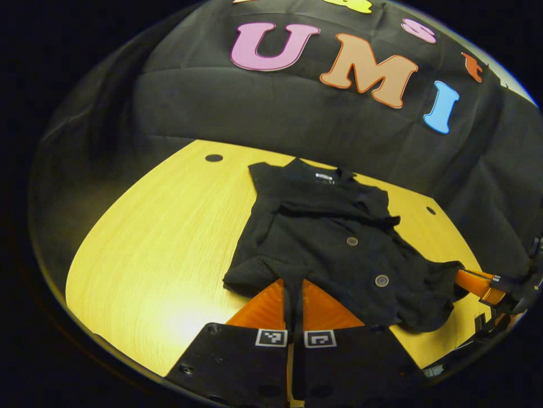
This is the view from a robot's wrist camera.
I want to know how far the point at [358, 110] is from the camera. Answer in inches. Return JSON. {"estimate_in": 19.4}
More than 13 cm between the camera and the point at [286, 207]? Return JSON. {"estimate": true}
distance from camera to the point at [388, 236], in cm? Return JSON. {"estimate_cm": 28.4}
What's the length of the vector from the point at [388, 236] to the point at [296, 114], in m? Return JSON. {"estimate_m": 0.515}
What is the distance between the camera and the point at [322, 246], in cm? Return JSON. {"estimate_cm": 25.0}
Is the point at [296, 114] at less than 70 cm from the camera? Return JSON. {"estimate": true}
